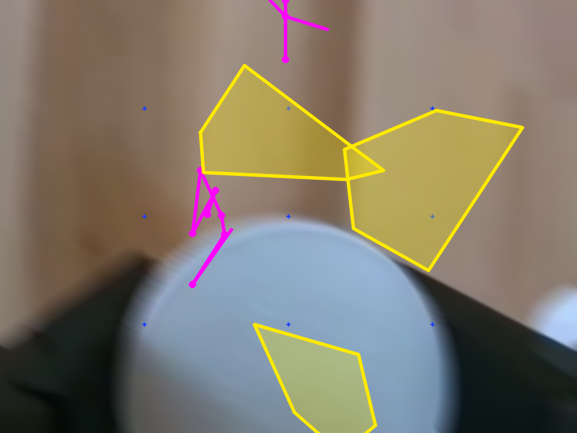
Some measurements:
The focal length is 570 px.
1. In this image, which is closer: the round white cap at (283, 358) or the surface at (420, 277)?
Between the round white cap at (283, 358) and the surface at (420, 277), the one that comes first in depth is the round white cap at (283, 358).
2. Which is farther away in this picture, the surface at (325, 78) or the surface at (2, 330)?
Of the surface at (325, 78) and the surface at (2, 330), the one farther from the camera is the surface at (325, 78).
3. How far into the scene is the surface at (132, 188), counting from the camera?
The surface at (132, 188) appears at a camera distance of 0.143m.
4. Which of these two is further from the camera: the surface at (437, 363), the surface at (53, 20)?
Of the surface at (437, 363) and the surface at (53, 20), the camera is farther from the surface at (53, 20).
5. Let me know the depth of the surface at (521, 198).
The estimated depth of the surface at (521, 198) from the camera is 0.181m.
